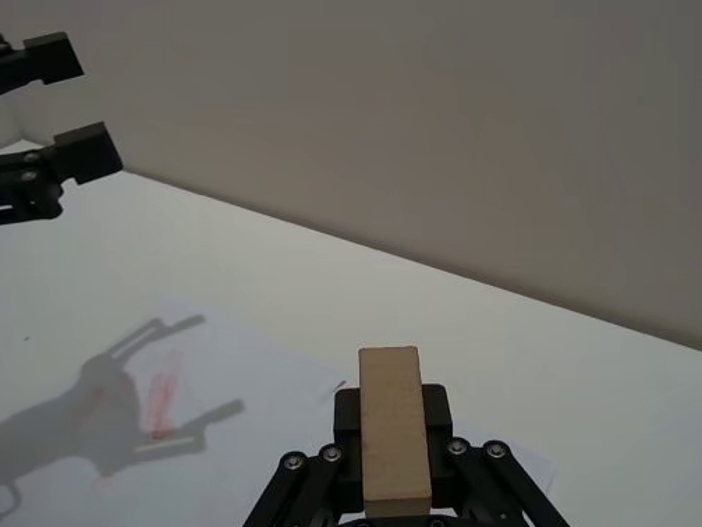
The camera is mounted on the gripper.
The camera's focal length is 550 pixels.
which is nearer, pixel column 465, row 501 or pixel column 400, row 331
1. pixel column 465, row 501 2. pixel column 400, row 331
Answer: 1.
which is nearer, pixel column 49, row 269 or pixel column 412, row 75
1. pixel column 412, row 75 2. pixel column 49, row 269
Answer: 1.
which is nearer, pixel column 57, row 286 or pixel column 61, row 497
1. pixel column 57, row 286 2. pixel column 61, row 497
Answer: 2.
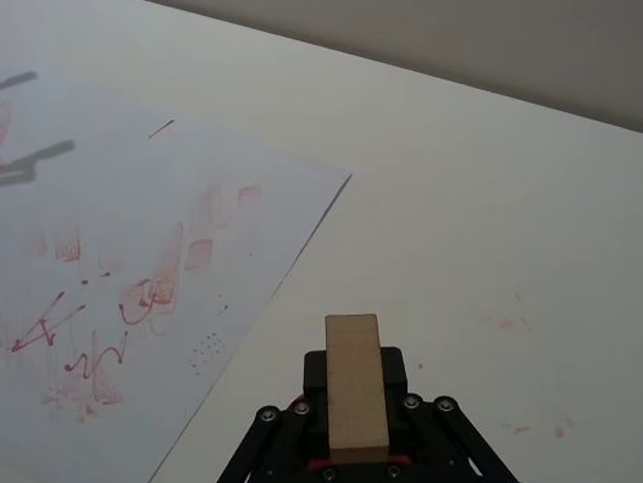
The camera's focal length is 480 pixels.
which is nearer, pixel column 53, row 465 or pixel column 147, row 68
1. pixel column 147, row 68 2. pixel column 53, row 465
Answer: 2.
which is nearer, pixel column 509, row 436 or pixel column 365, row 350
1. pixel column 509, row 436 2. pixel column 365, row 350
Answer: 2.
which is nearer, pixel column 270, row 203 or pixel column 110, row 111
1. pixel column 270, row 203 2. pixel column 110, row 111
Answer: 1.
